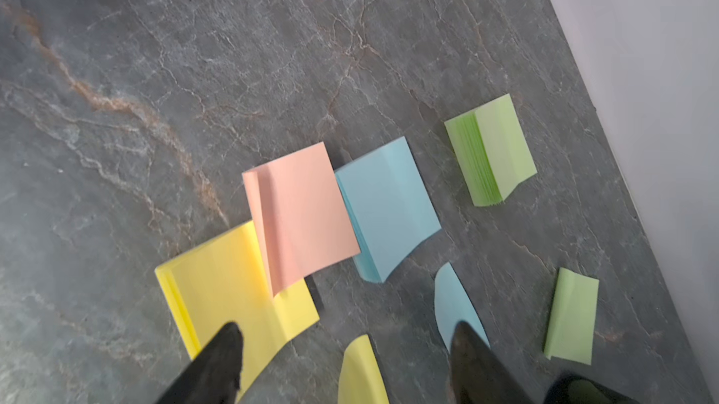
[request] how much to nudge the hand left or right for the green page located at (x=571, y=315)
Answer in a sentence.
[reply] The left/right gap between the gripper fingers and the green page located at (x=571, y=315) measures 8.5 inches to the right.
[request] Fingertips to the salmon sheet located at (x=302, y=214): how far? Reply in plain English.
[reply] Straight-line range from the fingertips to the salmon sheet located at (x=302, y=214): 5.3 inches.
[request] offset fingertips→the yellow page located at (x=364, y=391), gripper frame, all three axes
Answer in a sentence.
[reply] Your fingertips get to the yellow page located at (x=364, y=391) if you move the hand 0.6 inches to the right, 6.4 inches down and 3.2 inches forward.
[request] In the left-right direction, how far is the blue page located at (x=452, y=298) from the fingers? Answer in a sentence.
[reply] The left/right gap between the gripper fingers and the blue page located at (x=452, y=298) measures 3.5 inches to the right.
[request] What is the depth value of the green page located at (x=571, y=315)? Answer in a sentence.
[reply] From the lens, the green page located at (x=571, y=315) is about 12.6 inches away.
[request] Tool tip moves 3 inches along its heading. Still short of the blue page located at (x=452, y=298) afterwards?
[reply] Yep.
